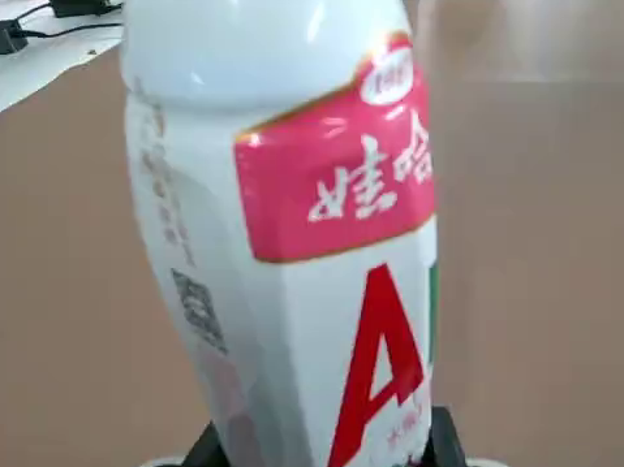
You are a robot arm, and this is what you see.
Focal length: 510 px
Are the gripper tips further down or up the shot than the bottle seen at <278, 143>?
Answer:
down
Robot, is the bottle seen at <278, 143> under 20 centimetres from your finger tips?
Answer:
yes
